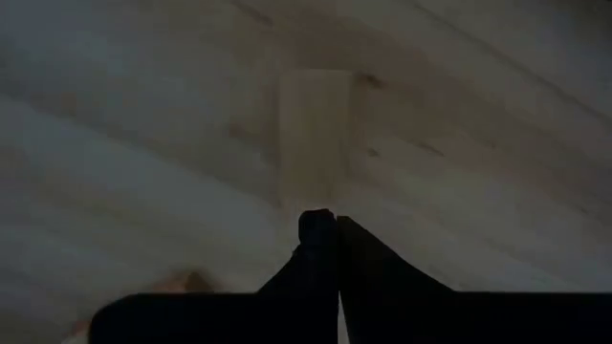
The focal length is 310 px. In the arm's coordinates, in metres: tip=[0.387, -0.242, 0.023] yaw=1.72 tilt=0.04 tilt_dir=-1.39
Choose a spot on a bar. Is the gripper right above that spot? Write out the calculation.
Bar: at (311, 134)
Spot straight below the gripper: (335, 190)
Offset right in the image ≈ -0.011 m
Offset up in the image ≈ 0.026 m
Image right, in the arm's axes = (cos(yaw), sin(yaw)) = (cos(1.72), sin(1.72)) = (-0.149, 0.989)
Image up, in the arm's axes = (-sin(yaw), cos(yaw)) = (-0.989, -0.149)
Move = offset right × image right + offset up × image up = -0.011 × (-0.149, 0.989) + 0.026 × (-0.989, -0.149) = (-0.024, -0.015) m
New position = tip + move = (0.387, -0.242) + (-0.024, -0.015) = (0.363, -0.257) m
Length of the move = √((-0.024)² + (-0.015)²) = 0.028 m
Lined up (within 0.02 m)? 0.028 ≥ 0.02, so no
